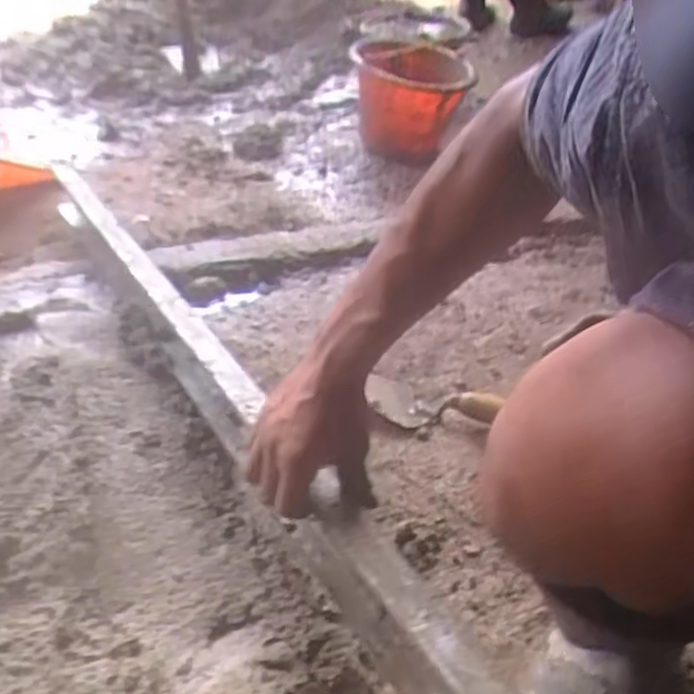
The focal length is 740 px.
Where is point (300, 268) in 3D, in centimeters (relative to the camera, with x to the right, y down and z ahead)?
(-7.4, -12.6, 117.9)

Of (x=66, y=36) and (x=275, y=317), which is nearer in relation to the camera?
(x=275, y=317)

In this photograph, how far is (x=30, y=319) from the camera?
3.297 feet

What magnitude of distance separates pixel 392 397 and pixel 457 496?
0.167m

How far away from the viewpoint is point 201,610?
0.669m

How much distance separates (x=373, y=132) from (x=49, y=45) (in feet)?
3.765

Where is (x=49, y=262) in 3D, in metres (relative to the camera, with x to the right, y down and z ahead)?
(-0.472, -0.134, 1.169)

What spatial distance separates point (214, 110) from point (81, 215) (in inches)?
27.65

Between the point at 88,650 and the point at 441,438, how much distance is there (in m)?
0.442

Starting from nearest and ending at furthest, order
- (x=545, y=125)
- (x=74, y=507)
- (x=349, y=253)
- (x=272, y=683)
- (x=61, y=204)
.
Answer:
(x=545, y=125), (x=272, y=683), (x=74, y=507), (x=349, y=253), (x=61, y=204)

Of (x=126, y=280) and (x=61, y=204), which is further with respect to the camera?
(x=61, y=204)

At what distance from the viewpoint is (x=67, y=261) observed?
1171 mm

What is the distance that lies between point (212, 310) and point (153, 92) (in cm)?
104.5

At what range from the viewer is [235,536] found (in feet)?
2.399

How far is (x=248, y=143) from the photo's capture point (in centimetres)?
163.5

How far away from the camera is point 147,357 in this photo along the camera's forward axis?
0.934 m

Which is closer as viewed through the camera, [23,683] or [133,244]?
[23,683]

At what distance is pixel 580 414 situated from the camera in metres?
0.282

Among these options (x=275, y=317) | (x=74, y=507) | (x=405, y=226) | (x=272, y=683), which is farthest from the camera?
(x=275, y=317)

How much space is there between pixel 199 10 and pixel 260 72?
25.4 centimetres

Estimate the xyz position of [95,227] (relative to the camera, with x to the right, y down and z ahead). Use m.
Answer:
(-0.417, -0.198, 1.225)

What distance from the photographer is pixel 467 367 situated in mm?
995

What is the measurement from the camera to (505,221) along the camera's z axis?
537 millimetres
